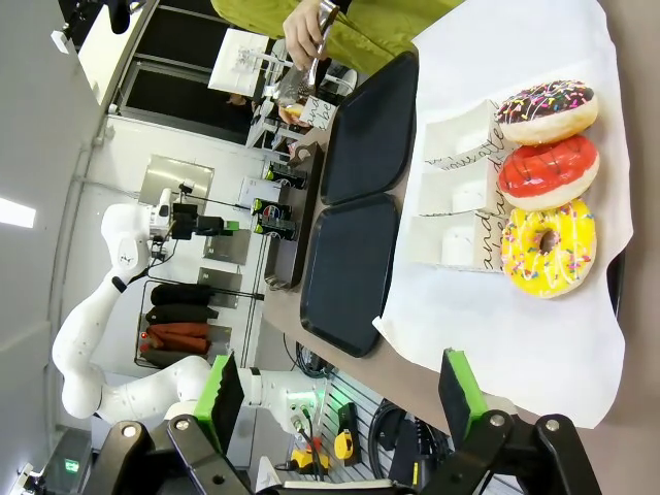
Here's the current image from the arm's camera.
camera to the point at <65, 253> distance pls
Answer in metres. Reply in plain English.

3.24 meters.

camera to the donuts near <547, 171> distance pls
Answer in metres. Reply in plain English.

0.25 meters.

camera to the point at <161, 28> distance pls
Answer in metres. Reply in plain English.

3.55 meters.

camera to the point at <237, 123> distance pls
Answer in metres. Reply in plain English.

4.00 meters.

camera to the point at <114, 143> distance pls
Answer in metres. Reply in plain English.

3.55 meters.

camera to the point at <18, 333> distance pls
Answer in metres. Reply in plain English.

2.35 meters.

